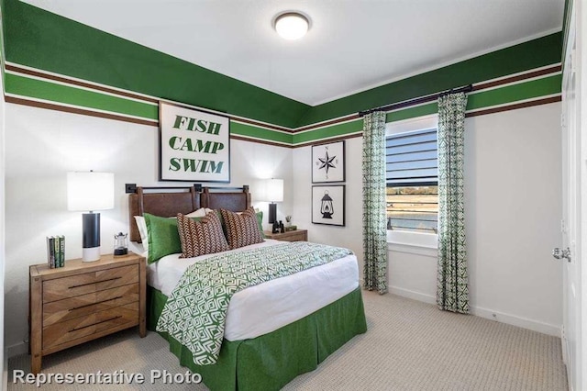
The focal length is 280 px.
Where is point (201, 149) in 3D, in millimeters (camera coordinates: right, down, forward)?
(-1204, -605, 3639)

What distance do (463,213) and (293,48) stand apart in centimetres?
253

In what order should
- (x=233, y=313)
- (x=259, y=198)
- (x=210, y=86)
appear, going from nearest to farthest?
(x=233, y=313)
(x=210, y=86)
(x=259, y=198)

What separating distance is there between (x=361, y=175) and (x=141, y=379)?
10.9 feet

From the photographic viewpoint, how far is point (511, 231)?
9.21ft

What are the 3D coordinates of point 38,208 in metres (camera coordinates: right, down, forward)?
(-2.27, 0.12, 2.48)

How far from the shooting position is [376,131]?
3.73 metres

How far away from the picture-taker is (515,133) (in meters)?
2.79

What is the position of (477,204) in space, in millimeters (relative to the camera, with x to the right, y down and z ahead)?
(1992, 94, 3018)

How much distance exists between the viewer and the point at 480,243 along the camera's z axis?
2996mm

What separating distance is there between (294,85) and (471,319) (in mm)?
3523

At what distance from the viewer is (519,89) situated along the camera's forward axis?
109 inches

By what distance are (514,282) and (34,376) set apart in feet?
13.8

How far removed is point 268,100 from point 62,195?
9.14 ft

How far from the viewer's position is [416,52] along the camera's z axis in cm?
298

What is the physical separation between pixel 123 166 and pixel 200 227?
44.2 inches

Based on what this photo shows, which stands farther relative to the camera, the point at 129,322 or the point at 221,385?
the point at 129,322

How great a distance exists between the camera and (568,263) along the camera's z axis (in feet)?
6.07

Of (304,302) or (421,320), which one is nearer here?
(304,302)

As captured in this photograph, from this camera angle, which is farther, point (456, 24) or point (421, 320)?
point (421, 320)

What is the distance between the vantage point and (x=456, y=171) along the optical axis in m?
3.05

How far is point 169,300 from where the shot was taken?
82.9 inches

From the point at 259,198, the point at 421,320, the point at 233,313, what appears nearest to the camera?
the point at 233,313
